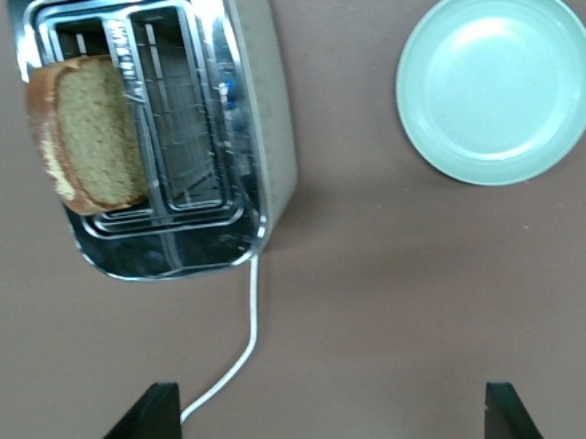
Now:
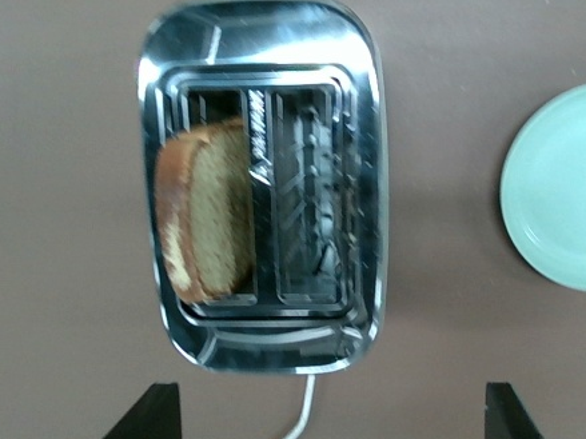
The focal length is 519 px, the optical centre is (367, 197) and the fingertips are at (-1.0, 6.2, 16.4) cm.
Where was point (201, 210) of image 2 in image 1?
[77, 128]
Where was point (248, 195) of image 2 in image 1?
[132, 117]
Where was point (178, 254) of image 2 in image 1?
[57, 167]
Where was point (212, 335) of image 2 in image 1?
[119, 248]
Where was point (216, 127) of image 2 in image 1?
[91, 57]
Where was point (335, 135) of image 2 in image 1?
[194, 50]
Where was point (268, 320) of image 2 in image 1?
[166, 228]
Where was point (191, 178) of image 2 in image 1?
[58, 98]
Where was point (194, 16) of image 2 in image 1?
out of view
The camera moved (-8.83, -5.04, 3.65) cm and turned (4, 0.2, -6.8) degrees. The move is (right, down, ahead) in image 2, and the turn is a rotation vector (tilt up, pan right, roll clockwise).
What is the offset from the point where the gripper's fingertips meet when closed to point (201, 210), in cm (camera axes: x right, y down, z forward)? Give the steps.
Same point in image 1: (77, 128)
Lens distortion: small
Without the rotation = (77, 128) rotated by (-4, -0.2, 6.8) degrees = (85, 131)
Disparity in x = 85 - 201 = -116 px
Pixels from centre = 85 - 367 = -282 px
Depth = (focal length * move right - pixels from centre * move ahead) / disparity = (519 * (-8.83) - (-282) * 3.65) / (-116) = (-4582.77 - (-1029.3)) / (-116) = -3553.47 / (-116) = 30.6 cm
Right of the camera = (x - centre x) * depth / focal length = (201 - 367) * 30.6 / 519 = -9.8 cm
Down from the camera = (y - centre y) * depth / focal length = (210 - 197) * 30.6 / 519 = 0.8 cm
Offset = (right, down, depth) - fingertips = (-9.8, 0.8, 30.6) - (-1.0, 6.2, 16.4) = (-8.8, -5.4, 14.2) cm
Would the fingertips close on that exact spot? no
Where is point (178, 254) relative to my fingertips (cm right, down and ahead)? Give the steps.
Same point in image 1: (57, 167)
Lens distortion: small
Without the rotation = (57, 167) rotated by (-4, -0.2, 6.8) degrees = (59, 167)
Disparity in x = 59 - 178 = -119 px
Pixels from centre = 59 - 367 = -308 px
Depth = (focal length * move right - pixels from centre * move ahead) / disparity = (519 * (-8.83) - (-308) * 3.65) / (-119) = (-4582.77 - (-1124.2)) / (-119) = -3458.57 / (-119) = 29.1 cm
Right of the camera = (x - centre x) * depth / focal length = (178 - 367) * 29.1 / 519 = -10.6 cm
Down from the camera = (y - centre y) * depth / focal length = (254 - 197) * 29.1 / 519 = 3.2 cm
Offset = (right, down, depth) - fingertips = (-10.6, 3.2, 29.1) - (-1.0, 6.2, 16.4) = (-9.6, -3.0, 12.7) cm
Would the fingertips close on that exact spot? no
